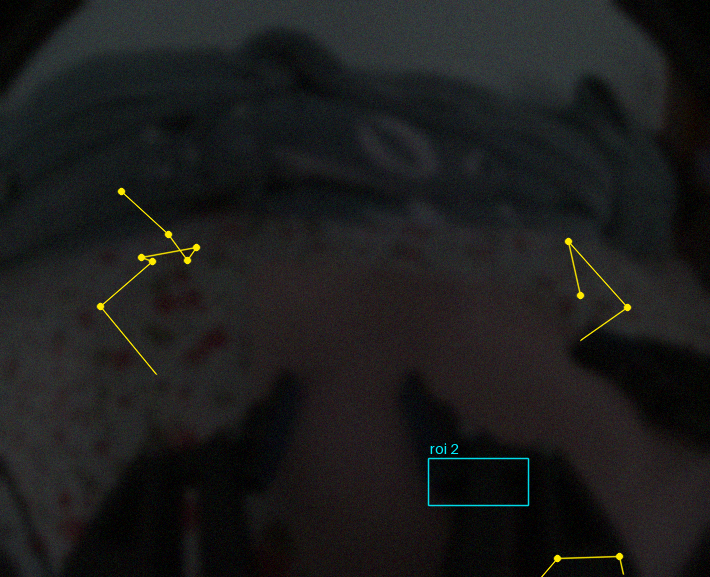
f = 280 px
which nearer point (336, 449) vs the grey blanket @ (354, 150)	point (336, 449)
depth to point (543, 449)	2.3in
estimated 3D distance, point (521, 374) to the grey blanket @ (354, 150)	9.3in
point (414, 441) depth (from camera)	3.4in
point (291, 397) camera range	4.0in
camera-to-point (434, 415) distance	3.2in
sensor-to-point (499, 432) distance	3.6in
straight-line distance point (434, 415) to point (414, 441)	0.6in
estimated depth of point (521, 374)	4.5in
